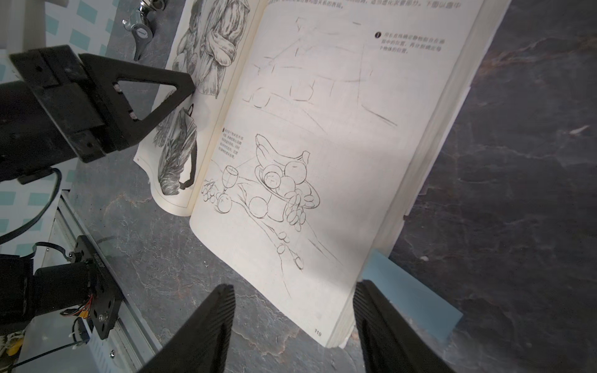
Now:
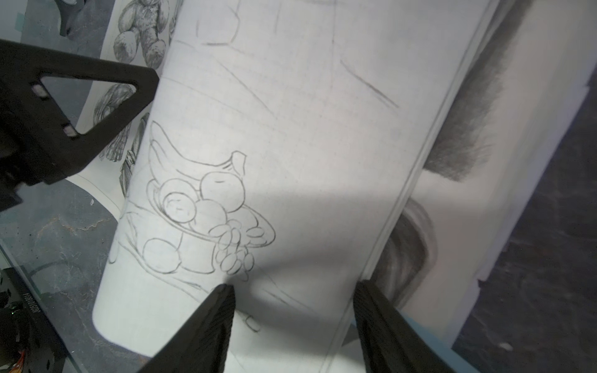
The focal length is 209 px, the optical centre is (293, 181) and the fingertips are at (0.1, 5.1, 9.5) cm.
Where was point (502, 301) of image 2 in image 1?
[423, 228]
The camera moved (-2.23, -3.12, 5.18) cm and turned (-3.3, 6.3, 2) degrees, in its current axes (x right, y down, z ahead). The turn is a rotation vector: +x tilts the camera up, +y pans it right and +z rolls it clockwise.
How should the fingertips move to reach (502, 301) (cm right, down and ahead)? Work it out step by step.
Same point in image 1: (423, 228)
Lens distortion: small
Corrected for the turn = (423, 228) rotated by (3.3, -6.3, -2) degrees = (393, 209)
Shift in x = 393 - 502 = -109 px
Pixels from centre = 393 - 293 = 100 px
Depth = (focal length * move right - pixels from centre * move ahead) / shift = (209 * (-2.23) - 100 * 5.18) / (-109) = (-466.07 - 518) / (-109) = -984.07 / (-109) = 9.0 cm
Right of the camera: about 9.0 cm
Down from the camera: about 4.9 cm
From the fingertips = (right, down, depth) - fingertips = (9.0, 4.9, 9.0) - (0.1, 5.1, 9.5) = (8.9, -0.2, -0.5) cm
Between the fingers? no
